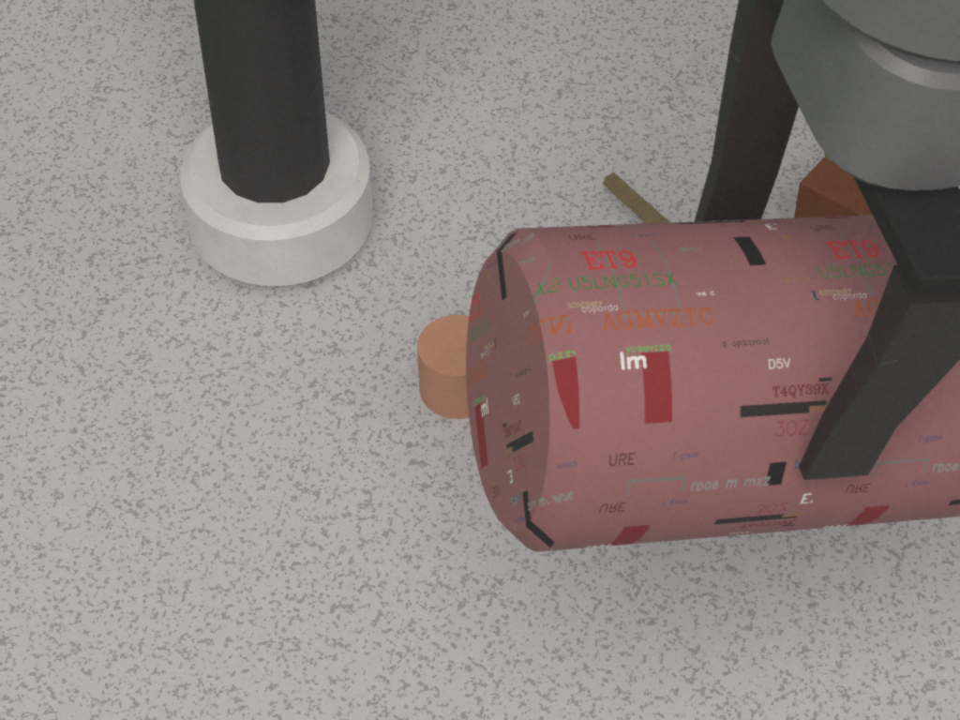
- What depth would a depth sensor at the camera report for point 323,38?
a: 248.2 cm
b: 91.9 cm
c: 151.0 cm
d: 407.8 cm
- b
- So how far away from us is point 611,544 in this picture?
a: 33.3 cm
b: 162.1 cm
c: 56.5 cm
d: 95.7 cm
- c
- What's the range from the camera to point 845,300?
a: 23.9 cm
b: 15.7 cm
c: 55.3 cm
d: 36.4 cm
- c
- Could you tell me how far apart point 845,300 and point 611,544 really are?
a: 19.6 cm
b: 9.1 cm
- b
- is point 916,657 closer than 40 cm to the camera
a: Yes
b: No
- b
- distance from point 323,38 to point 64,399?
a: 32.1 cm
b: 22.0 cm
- b
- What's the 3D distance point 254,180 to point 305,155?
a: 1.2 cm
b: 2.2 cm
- b
